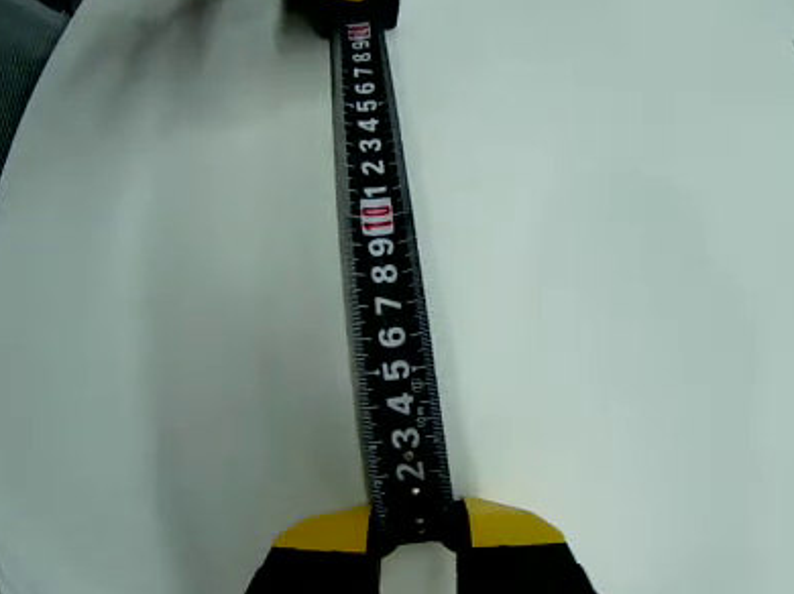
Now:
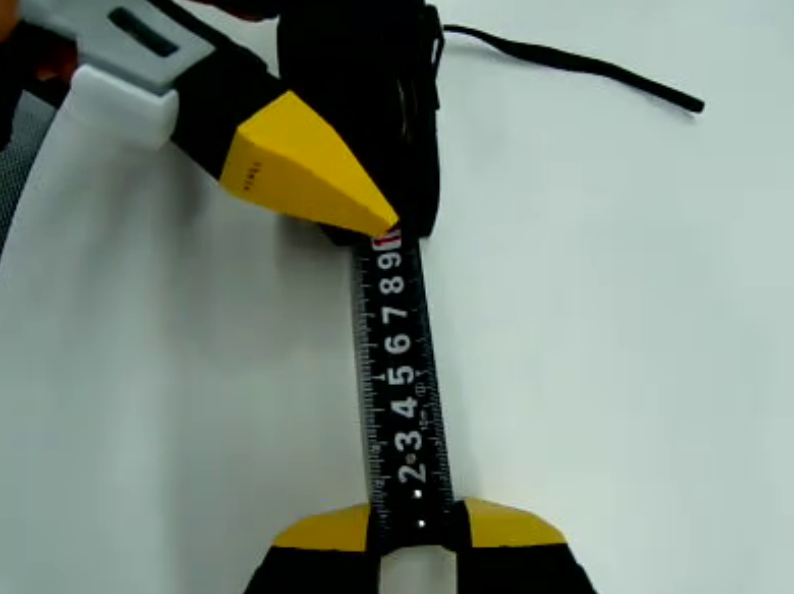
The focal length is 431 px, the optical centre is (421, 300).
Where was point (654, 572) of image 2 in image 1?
[610, 262]
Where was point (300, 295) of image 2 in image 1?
[294, 70]
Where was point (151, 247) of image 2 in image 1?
[171, 67]
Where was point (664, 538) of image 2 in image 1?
[613, 231]
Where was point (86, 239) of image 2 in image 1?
[110, 79]
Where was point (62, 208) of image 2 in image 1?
[85, 70]
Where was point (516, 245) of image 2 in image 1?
[460, 31]
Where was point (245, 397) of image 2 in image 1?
[245, 137]
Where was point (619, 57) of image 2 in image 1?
out of view
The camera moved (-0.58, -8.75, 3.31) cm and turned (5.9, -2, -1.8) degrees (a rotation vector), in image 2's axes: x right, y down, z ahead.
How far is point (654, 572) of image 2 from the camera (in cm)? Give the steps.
Same point in image 1: (610, 262)
Lens distortion: too large to triangulate
Estimated depth: about 10.7 cm
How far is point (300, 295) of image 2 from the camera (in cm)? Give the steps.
Same point in image 1: (294, 70)
Lens distortion: too large to triangulate
Estimated depth: about 15.0 cm
